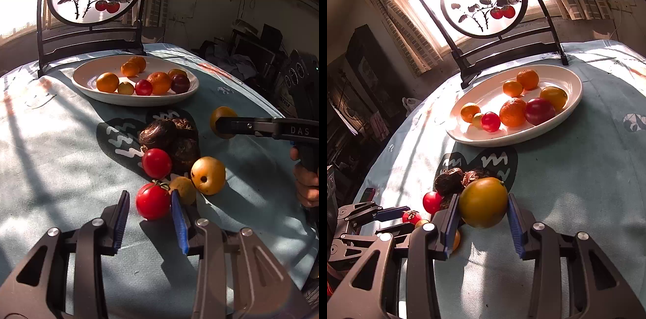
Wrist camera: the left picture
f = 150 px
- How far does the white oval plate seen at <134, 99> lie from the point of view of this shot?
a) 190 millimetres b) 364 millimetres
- a
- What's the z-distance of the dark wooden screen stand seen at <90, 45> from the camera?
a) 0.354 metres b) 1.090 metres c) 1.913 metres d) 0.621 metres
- a
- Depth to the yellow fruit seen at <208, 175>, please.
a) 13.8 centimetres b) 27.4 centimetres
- a
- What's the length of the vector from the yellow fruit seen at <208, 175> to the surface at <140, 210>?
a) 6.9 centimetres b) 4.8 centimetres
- a
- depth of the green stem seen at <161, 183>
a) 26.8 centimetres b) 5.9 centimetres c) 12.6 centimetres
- c
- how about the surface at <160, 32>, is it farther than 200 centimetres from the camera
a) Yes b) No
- b
